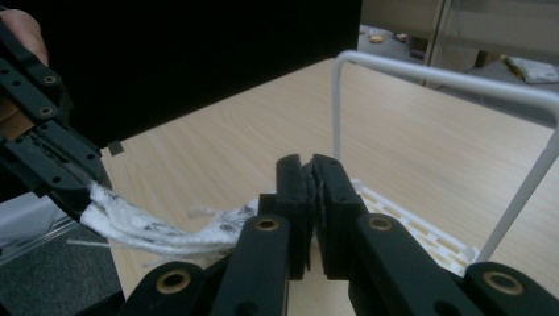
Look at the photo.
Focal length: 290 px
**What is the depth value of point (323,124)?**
47.7 cm

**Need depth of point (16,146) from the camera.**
11.8 cm

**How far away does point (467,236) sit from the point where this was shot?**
29.4 cm

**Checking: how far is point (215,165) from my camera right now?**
42.6 cm

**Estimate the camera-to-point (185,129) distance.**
51.1 cm

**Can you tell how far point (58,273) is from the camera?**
104.1 cm

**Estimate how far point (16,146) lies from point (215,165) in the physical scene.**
30.8 cm

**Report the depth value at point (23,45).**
15.2 cm

